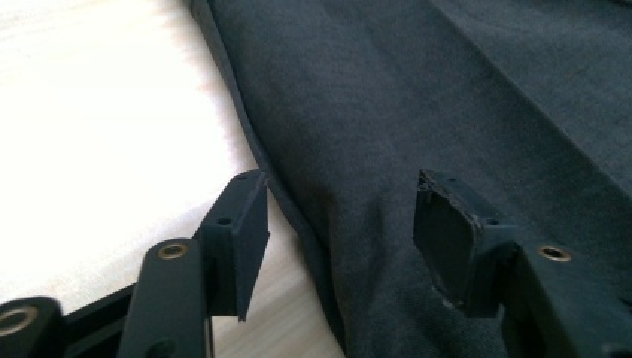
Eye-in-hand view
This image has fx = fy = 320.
By my estimate, the spot at pixel (172,191) is 0.128 metres from the camera.
Relative to the camera, the spot at pixel (82,339) sits at a depth of 0.061 metres.
The distance between the lens and the spot at pixel (48,149) is 0.125 metres.
The spot at pixel (82,339) and the spot at pixel (172,191) are 0.073 metres apart.
The spot at pixel (105,103) sits 0.138 metres from the camera.
Measured from the camera, the spot at pixel (312,336) is 0.121 metres away.
The spot at pixel (388,127) sits 0.140 metres from the camera.
In this image, the depth of the spot at pixel (0,155) is roughly 0.121 metres.
